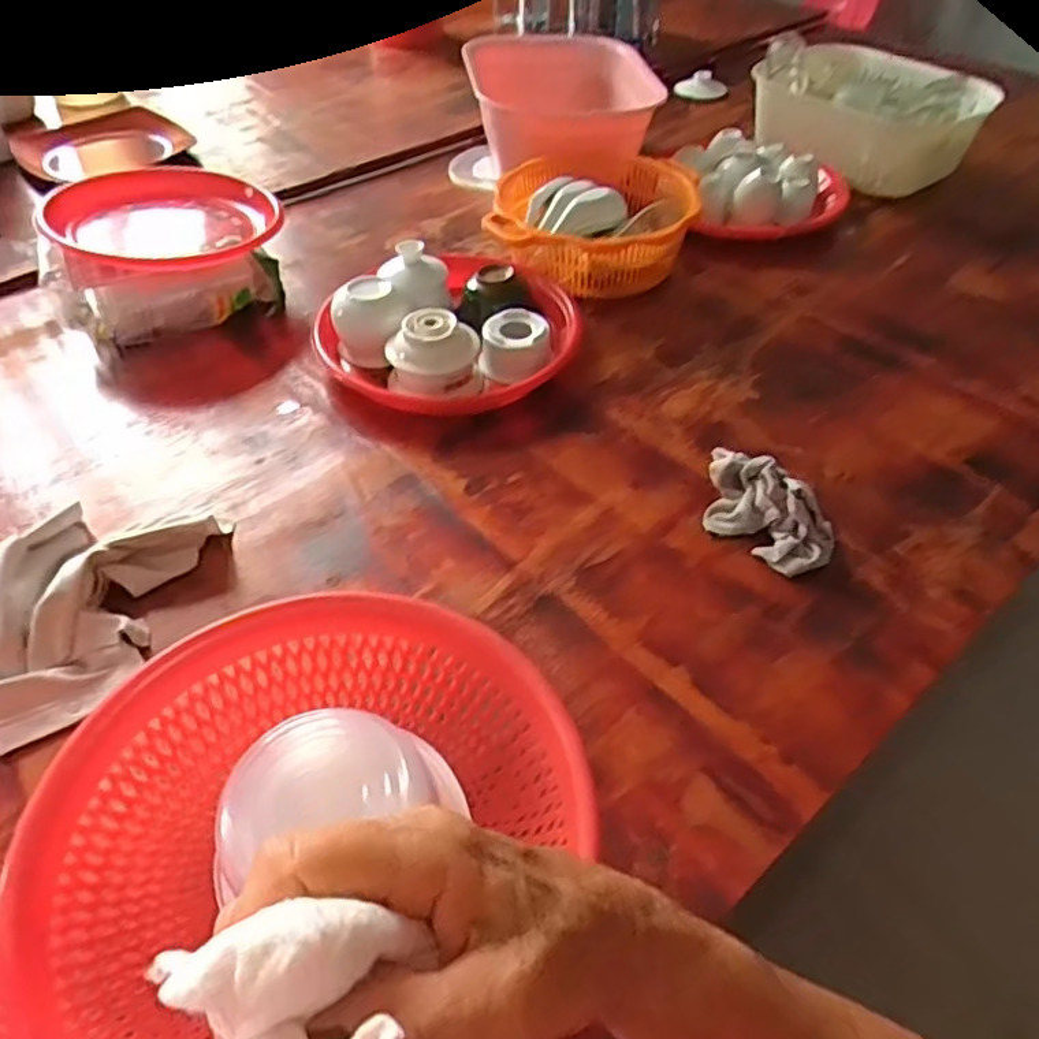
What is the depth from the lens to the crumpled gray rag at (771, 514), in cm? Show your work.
Opposite edges: (708, 472), (835, 545)
True size across the view ≈ 11.1 cm
Apparent size = √((835 - 708)² + (545 - 472)²) = 146 px
Focal length ≈ 780 px
Distance = focal length × true size / apparent size = 780 × 11.1 / 146 = 59.3 cm
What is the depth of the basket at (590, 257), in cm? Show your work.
Opposite edges: (481, 224), (697, 218)
True size across the view ≈ 23.3 cm
Apparent size = √((697 - 481)² + (224 - 218)²) = 216 px
Distance = focal length × true size / apparent size = 780 × 23.3 / 216 = 84.1 cm
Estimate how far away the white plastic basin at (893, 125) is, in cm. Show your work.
Opposite edges: (751, 71), (975, 137)
True size across the view ≈ 29.6 cm
Apparent size = √((975 - 751)² + (137 - 71)²) = 234 px
Distance = focal length × true size / apparent size = 780 × 29.6 / 234 = 98.7 cm
